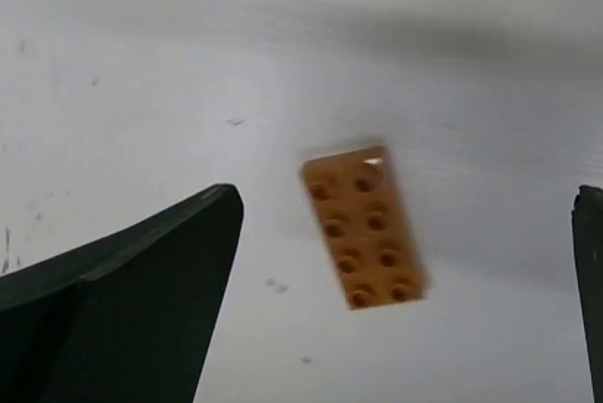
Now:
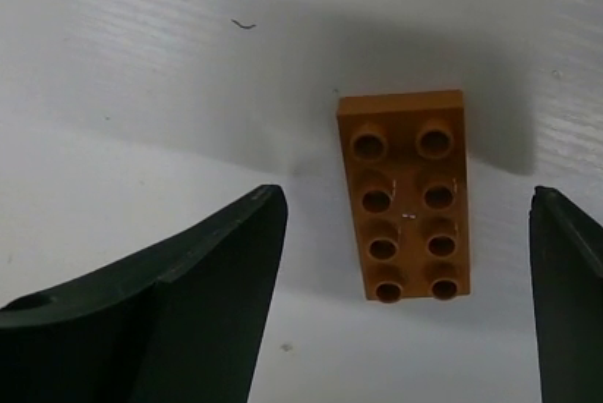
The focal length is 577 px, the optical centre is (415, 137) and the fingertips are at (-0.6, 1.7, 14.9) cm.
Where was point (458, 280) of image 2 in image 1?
[408, 286]
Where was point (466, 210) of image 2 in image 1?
[403, 231]
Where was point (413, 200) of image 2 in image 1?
[363, 227]
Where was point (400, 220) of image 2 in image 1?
[357, 243]
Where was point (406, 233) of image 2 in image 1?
[364, 253]
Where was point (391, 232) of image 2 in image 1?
[351, 252]
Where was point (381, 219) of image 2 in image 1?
[342, 243]
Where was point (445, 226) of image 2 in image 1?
[388, 244]
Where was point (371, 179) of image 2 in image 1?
[327, 215]
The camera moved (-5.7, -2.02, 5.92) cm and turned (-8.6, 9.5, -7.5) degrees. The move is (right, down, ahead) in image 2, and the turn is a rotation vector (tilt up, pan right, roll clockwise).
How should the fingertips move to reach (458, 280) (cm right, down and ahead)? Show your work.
In image 1: (408, 286)
Lens distortion: small
Corrected for the turn = (408, 286) rotated by (8.6, -9.5, 7.5) degrees = (299, 190)
Shift in x = 299 − 458 = -159 px
Pixels from centre = 299 − 415 = -116 px
Depth = (focal length × move right − pixels from centre × move ahead) / shift = (577 × (-5.7) − (-116) × 5.92) / (-159) = (-3288.9 − (-686.72)) / (-159) = -2602.18 / (-159) = 16.4 cm
Right of the camera = (x − centre x) × depth / focal length = (458 − 415) × 16.4 / 577 = 1.2 cm
Down from the camera = (y − centre y) × depth / focal length = (280 − 137) × 16.4 / 577 = 4.1 cm
Offset = (right, down, depth) − fingertips = (1.2, 4.1, 16.4) − (-0.6, 1.7, 14.9) = (1.8, 2.4, 1.5) cm
Would the fingertips close on that exact spot? no
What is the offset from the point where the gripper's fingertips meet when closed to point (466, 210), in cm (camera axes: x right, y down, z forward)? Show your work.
In image 1: (403, 231)
Lens distortion: small
Corrected for the turn = (403, 231) rotated by (8.6, -9.5, 7.5) degrees = (300, 136)
Shift in x = 300 − 466 = -166 px
Pixels from centre = 300 − 415 = -115 px
Depth = (focal length × move right − pixels from centre × move ahead) / shift = (577 × (-5.7) − (-115) × 5.92) / (-166) = (-3288.9 − (-680.8)) / (-166) = -2608.1 / (-166) = 15.7 cm
Right of the camera = (x − centre x) × depth / focal length = (466 − 415) × 15.7 / 577 = 1.4 cm
Down from the camera = (y − centre y) × depth / focal length = (210 − 137) × 15.7 / 577 = 2.0 cm
Offset = (right, down, depth) − fingertips = (1.4, 2.0, 15.7) − (-0.6, 1.7, 14.9) = (2.0, 0.3, 0.8) cm
Would the fingertips close on that exact spot? yes
